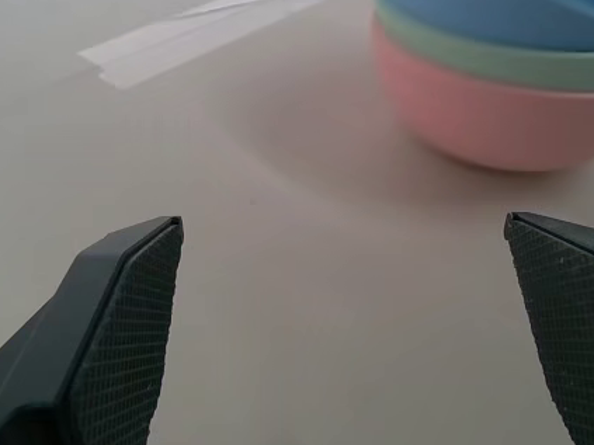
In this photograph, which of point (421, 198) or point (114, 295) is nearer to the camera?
point (114, 295)

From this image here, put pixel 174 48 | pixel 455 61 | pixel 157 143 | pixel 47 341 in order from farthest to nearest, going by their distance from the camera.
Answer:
pixel 174 48 > pixel 157 143 > pixel 455 61 > pixel 47 341

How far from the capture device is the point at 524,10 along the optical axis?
0.641 feet

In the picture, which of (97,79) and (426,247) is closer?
(426,247)

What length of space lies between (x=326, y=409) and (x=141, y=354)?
0.098 metres

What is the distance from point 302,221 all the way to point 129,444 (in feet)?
0.524

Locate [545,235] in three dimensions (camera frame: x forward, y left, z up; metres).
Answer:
(0.089, -0.040, -0.002)

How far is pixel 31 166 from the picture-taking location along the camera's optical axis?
0.259 m

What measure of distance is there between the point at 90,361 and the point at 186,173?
0.643ft

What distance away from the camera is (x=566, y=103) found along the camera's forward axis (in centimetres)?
20.5

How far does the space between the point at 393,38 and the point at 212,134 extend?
0.331 feet

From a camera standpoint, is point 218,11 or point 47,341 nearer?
point 47,341

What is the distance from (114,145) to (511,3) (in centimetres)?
18.9

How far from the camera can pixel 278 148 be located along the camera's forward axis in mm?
266

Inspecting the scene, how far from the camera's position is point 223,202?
0.238m

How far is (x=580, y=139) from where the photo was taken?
0.220 meters

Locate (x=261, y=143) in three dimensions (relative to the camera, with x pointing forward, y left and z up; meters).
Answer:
(0.269, 0.017, 0.039)

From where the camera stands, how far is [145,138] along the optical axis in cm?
27.4

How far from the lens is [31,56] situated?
13.38 inches

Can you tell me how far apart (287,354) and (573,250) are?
0.374 ft

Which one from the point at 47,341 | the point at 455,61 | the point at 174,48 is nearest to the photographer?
the point at 47,341

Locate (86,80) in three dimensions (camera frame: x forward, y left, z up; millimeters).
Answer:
(317, 123, 83)

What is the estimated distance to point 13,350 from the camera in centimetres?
6.3
